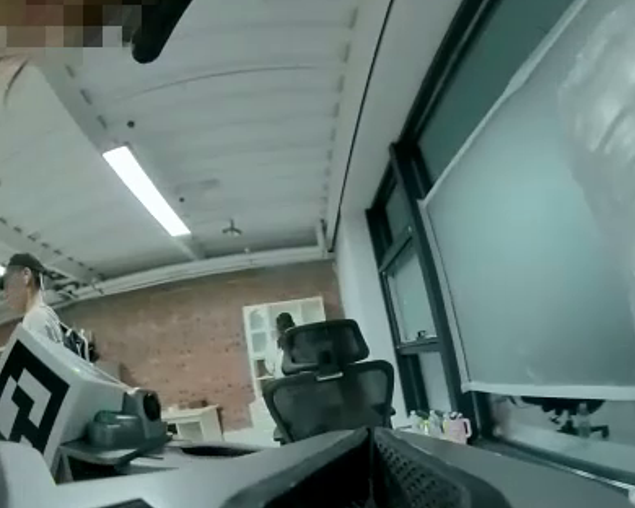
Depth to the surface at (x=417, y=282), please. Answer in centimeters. 175cm
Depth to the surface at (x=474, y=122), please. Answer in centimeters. 109cm
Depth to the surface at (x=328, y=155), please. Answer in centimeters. 232cm
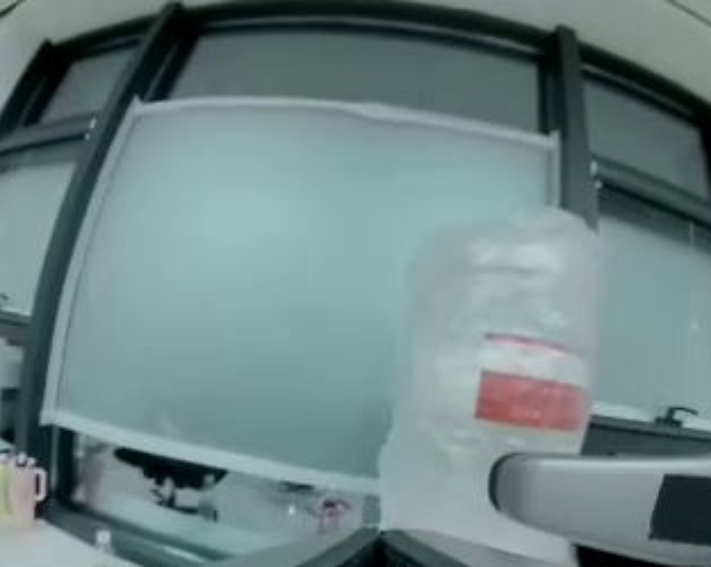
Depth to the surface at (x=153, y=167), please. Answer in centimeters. 119cm
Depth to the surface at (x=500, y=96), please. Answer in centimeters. 125cm
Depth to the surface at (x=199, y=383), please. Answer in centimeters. 96cm
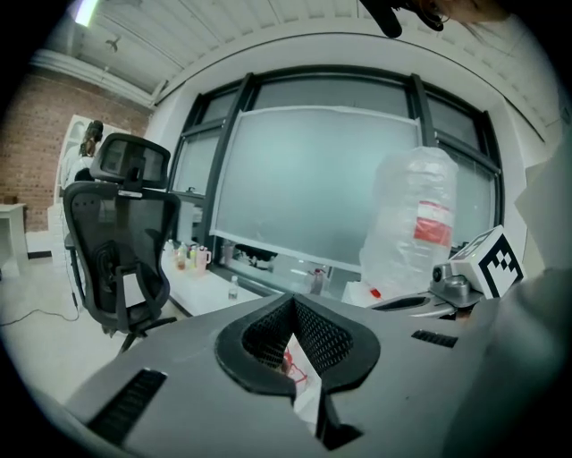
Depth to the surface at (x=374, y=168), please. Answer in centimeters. 78cm
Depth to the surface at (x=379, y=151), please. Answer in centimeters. 76cm
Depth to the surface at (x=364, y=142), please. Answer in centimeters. 79cm
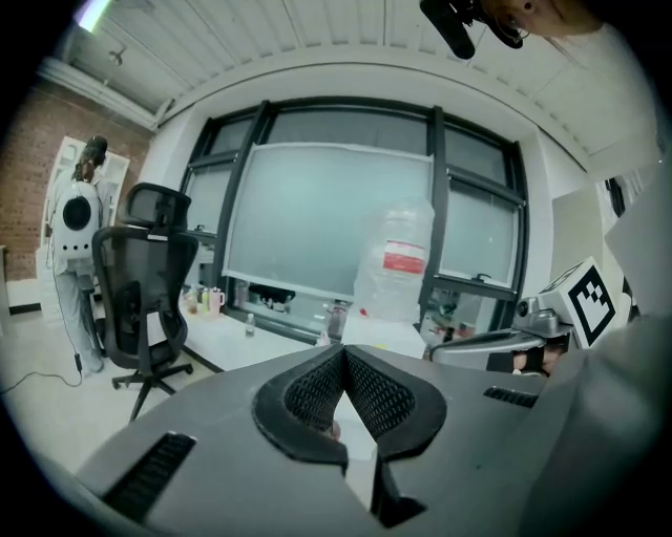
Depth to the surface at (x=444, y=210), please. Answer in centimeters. 95cm
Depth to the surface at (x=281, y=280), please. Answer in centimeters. 122cm
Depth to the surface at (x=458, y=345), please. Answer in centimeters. 13cm
